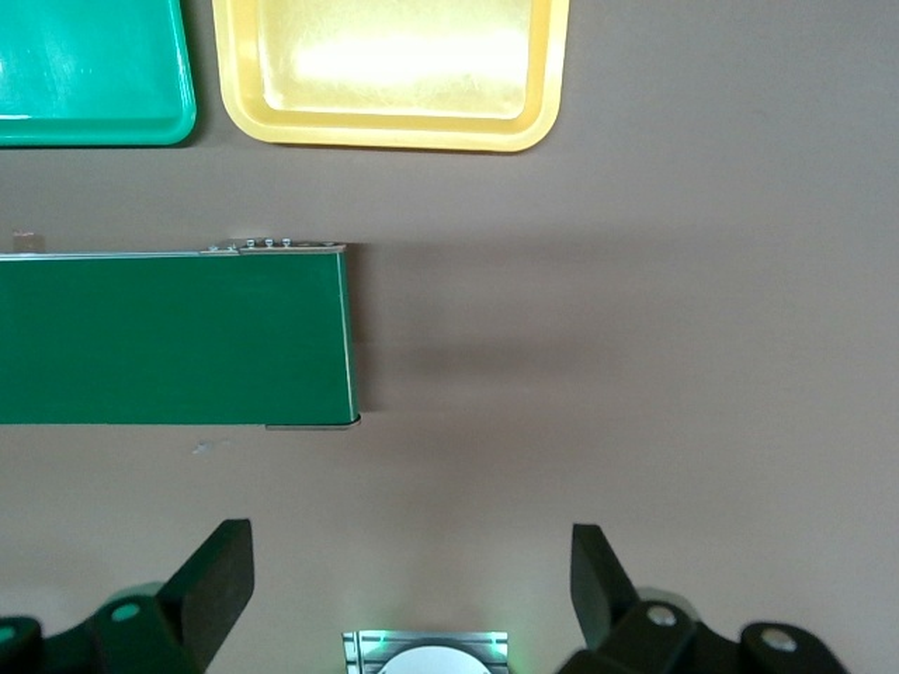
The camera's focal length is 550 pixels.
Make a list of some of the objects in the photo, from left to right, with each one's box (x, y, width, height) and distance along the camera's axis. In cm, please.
1. green rectangular box: [0, 239, 360, 189]; 44.9 cm
2. green tray: [0, 0, 197, 146]; 44.6 cm
3. yellow tray: [214, 0, 355, 152]; 43.9 cm

